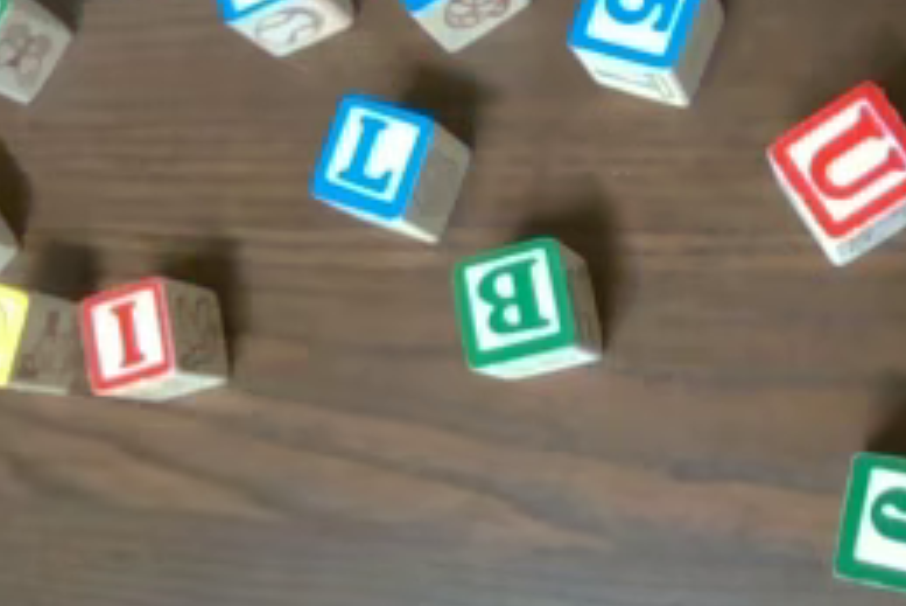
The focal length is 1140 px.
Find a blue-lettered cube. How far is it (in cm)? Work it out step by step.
Pixel: (397, 162)
Opposite edges: (326, 141), (460, 192)
Span in pixels = √((460 − 326)² + (192 − 141)²) = 143 px
Physical span ≈ 4.1 cm
Depth = focal length × physical span / span in pixels = 1140 × 4.1 / 143 = 32.7 cm
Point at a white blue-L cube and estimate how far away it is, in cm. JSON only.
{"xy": [652, 19], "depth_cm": 29.2}
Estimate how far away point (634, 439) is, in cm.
31.6
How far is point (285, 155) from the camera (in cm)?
35.8
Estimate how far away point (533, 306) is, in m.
0.296
